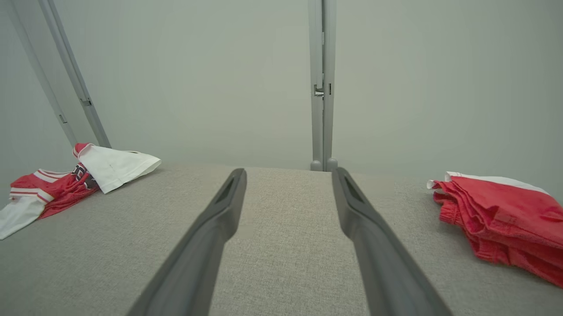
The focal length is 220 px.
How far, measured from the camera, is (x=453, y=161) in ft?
2.16

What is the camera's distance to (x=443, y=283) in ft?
0.69

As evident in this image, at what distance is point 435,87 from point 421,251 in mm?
531

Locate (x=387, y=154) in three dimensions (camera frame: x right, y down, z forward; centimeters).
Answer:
(35.1, -1.2, 70.3)

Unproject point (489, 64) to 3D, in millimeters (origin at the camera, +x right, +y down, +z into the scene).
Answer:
(545, -246, 532)

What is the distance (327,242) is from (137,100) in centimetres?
89.9

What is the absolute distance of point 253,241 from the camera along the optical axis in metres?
0.28

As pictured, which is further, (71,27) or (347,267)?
(71,27)

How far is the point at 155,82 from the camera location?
0.78 m

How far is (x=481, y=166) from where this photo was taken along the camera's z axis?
646 millimetres

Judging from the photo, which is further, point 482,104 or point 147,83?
point 147,83

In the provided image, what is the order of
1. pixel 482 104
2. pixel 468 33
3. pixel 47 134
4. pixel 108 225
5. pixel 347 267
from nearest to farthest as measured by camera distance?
1. pixel 347 267
2. pixel 108 225
3. pixel 468 33
4. pixel 482 104
5. pixel 47 134

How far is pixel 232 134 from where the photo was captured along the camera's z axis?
0.80 m

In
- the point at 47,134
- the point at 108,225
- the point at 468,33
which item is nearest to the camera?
the point at 108,225

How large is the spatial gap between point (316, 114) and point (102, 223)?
23.16 inches

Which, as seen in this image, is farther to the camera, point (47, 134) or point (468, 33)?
point (47, 134)

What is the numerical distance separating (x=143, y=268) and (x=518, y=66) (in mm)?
901

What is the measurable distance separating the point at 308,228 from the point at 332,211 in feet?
0.17

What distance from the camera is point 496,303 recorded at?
0.19 metres

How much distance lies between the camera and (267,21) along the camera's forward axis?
60.7 cm

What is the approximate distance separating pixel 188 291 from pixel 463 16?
0.76m

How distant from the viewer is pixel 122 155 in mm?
455

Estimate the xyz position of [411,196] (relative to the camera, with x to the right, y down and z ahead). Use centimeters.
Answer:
(21.0, 6.1, 34.4)
